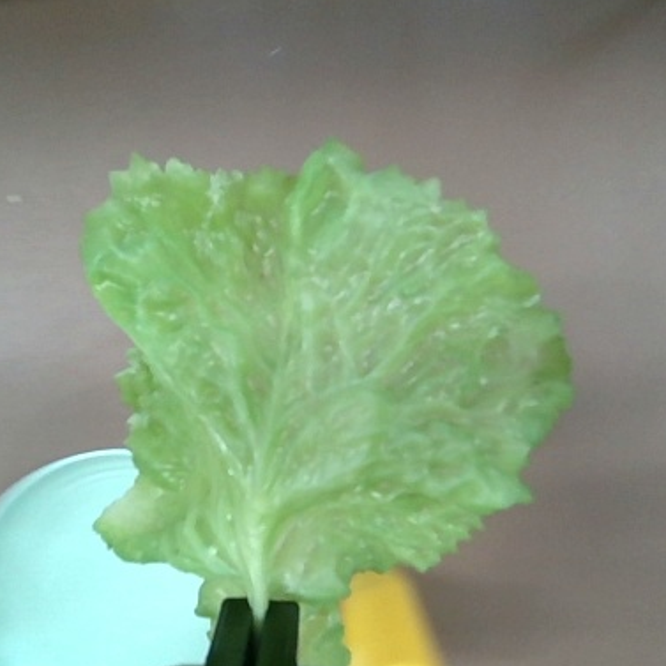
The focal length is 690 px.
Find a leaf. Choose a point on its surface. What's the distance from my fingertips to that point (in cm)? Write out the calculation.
Where the fingertips would meet: pixel (263, 642), depth ≈ 16.4 cm
Leaf: pixel (322, 373), depth ≈ 15.4 cm
Forward = object depth − fingertip depth = 15.4 − 16.4 = -1.0 cm
Right of the fingertips ≈ 1.4 cm
Down from the fingertips ≈ -6.4 cm
Straight-line distance = √(forward² + right² + down²) = √((-1.0)² + 1.4² + (-6.4)²) = 6.6 cm
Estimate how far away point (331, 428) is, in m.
0.15
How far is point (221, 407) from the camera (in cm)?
15.0
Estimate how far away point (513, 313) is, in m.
0.16
